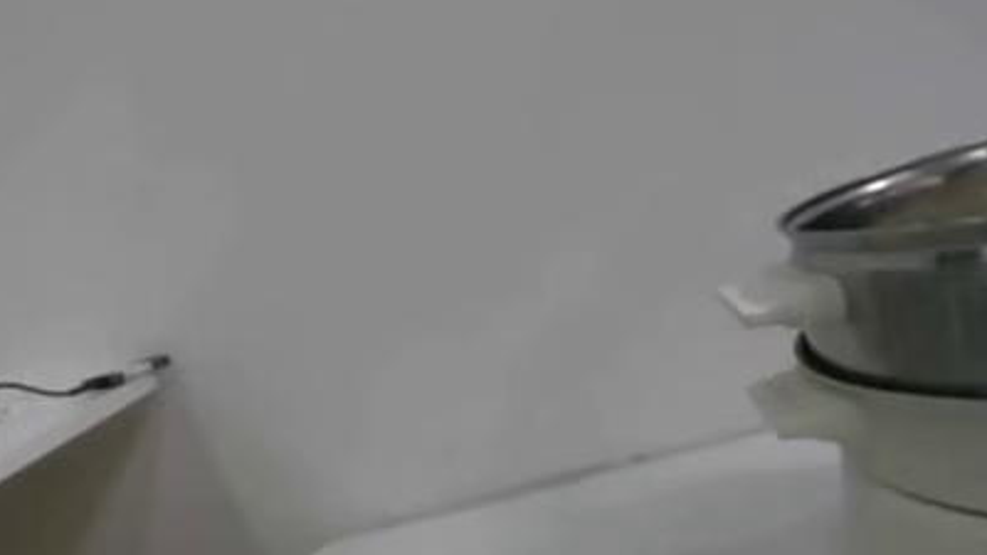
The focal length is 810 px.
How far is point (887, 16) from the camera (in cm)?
64.0
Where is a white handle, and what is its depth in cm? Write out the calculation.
Location: (785, 297)
Endpoints: (719, 296), (842, 296)
Span in the image = 842 - 719 = 123 px
True span: about 6.2 cm
Distance = focal length * true span / span in the image = 810 * 6.2 / 123 = 40.8 cm
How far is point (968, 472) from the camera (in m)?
0.342
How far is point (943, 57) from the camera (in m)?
0.644
